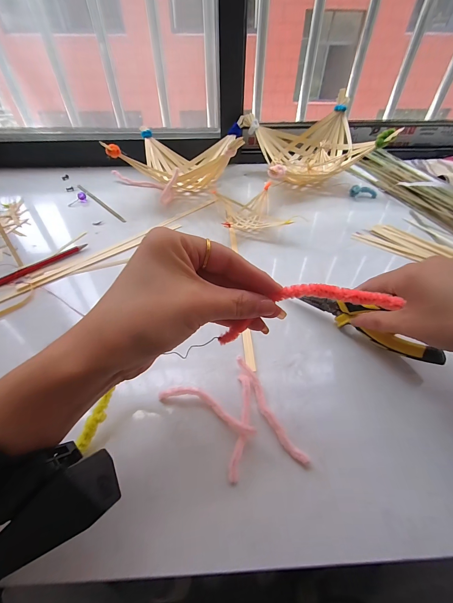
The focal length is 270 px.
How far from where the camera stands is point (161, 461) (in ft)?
0.650

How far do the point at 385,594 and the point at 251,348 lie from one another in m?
0.458

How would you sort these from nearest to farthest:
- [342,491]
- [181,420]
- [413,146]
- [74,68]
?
[342,491] → [181,420] → [74,68] → [413,146]

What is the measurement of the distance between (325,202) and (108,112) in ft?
1.810

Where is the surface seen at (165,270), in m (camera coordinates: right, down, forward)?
(-0.032, -0.016, 0.142)

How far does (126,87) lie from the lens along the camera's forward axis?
614 millimetres

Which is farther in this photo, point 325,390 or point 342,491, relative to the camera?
point 325,390

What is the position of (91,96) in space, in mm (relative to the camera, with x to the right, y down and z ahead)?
(-309, -471, 615)

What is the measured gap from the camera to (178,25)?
0.537 metres

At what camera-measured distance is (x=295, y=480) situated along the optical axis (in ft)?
0.634

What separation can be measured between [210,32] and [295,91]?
22.6 cm

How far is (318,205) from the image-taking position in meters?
0.470

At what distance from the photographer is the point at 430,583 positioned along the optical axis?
0.404m

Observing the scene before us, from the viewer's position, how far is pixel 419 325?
0.660 ft

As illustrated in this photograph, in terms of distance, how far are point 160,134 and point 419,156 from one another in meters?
0.589

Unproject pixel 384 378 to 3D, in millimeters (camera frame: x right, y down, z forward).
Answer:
(148, 72, 250)

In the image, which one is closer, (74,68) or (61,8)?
(61,8)

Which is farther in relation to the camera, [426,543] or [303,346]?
[303,346]

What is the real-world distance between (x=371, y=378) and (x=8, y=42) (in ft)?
2.875

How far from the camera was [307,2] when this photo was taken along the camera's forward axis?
53.6 cm

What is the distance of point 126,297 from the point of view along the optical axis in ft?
0.438

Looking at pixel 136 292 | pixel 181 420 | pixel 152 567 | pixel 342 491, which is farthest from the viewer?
pixel 181 420

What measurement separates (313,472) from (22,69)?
2.886 ft
